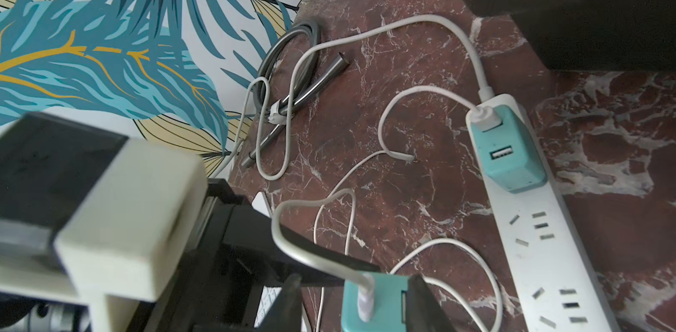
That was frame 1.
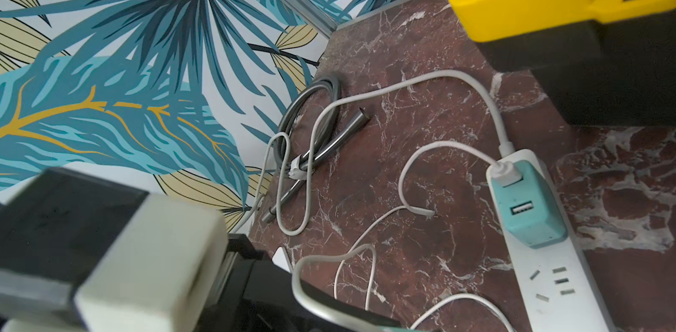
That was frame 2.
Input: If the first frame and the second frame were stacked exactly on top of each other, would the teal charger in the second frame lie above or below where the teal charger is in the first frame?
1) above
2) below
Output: 2
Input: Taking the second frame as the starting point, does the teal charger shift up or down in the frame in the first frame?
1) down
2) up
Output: 2
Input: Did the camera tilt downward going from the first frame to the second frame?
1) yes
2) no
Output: 2
